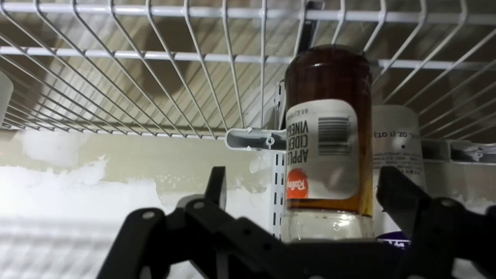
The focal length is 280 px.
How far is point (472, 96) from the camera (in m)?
0.262
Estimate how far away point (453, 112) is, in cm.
29.8
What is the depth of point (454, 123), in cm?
32.5
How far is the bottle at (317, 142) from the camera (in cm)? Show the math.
Real size ≈ 5.4 cm
Endpoints: (286, 143), (370, 142)
Size in the image = √((370 − 286)² + (143 − 142)²) = 84 px
Depth = focal length × real size / size in the image = 280 × 5.4 / 84 = 18.0 cm
